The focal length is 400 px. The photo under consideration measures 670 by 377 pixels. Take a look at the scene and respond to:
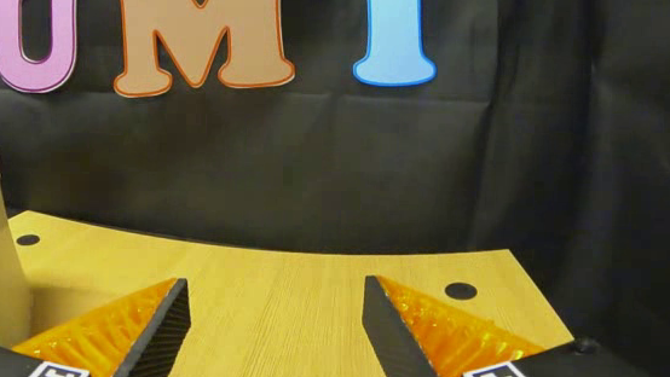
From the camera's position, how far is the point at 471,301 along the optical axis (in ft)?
1.975

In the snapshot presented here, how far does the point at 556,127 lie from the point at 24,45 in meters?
1.179

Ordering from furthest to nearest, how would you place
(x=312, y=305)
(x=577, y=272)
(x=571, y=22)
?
(x=577, y=272) > (x=571, y=22) > (x=312, y=305)

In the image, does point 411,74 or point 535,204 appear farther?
point 535,204

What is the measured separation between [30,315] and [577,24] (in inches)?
46.61

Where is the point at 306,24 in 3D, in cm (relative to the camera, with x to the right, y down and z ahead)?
(-4.3, -33.4, 66.2)

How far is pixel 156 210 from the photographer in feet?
2.567

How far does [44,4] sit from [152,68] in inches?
12.65

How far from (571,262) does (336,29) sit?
818 mm

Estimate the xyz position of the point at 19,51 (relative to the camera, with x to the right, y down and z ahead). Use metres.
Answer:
(-0.673, -0.322, 0.610)

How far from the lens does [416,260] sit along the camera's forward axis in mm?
744

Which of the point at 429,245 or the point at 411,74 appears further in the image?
the point at 429,245

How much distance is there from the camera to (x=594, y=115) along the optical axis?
2.472ft

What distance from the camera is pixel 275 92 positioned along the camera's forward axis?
0.706 meters

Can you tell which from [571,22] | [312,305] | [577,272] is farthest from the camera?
[577,272]

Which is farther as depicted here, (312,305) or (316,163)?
(316,163)

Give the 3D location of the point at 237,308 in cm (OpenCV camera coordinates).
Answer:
(-13.8, 20.8, 56.2)

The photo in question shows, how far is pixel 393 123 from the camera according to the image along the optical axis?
2.423 feet

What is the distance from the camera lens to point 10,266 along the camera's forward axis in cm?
37.4

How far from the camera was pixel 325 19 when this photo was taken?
0.661 metres

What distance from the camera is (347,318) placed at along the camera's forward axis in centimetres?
56.0

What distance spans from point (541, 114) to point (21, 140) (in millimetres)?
1155

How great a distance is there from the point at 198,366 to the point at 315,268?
0.315 m
